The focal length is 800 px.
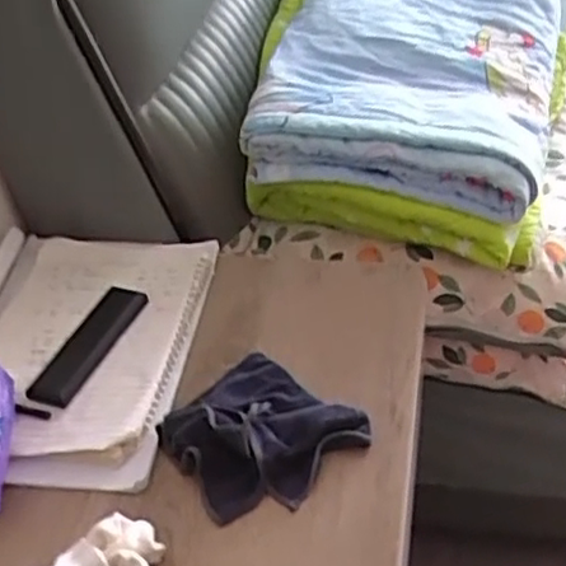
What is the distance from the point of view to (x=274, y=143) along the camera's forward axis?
804 mm

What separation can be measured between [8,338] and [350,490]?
0.341 m

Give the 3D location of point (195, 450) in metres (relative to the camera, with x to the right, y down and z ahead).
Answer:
(-0.067, 0.130, 0.619)

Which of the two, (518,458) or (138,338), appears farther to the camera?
(518,458)

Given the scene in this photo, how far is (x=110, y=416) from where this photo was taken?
0.663 meters

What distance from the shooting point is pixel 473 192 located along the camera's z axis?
78.5 centimetres

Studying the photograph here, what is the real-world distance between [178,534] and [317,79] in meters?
0.483

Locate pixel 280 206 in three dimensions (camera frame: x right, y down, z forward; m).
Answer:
(-0.002, -0.081, 0.868)

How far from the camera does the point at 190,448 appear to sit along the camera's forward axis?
2.040 feet

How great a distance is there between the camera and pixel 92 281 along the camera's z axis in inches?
30.81

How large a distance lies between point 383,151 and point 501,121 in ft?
0.452

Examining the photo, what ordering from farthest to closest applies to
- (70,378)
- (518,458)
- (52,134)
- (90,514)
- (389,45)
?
(518,458) → (389,45) → (52,134) → (70,378) → (90,514)

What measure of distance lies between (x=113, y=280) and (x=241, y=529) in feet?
0.936

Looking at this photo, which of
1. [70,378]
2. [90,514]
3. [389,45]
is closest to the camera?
[90,514]

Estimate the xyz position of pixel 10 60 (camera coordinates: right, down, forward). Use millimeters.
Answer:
(-242, -197, 756)

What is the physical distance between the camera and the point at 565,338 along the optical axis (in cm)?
81.9

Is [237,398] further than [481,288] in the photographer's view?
No

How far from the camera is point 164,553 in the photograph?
588mm

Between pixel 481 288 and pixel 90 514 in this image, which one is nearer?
pixel 90 514

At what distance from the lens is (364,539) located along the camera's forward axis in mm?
592

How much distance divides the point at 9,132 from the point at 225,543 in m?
0.450

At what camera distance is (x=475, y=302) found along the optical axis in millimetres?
838

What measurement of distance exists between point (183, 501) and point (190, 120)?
39.5 centimetres
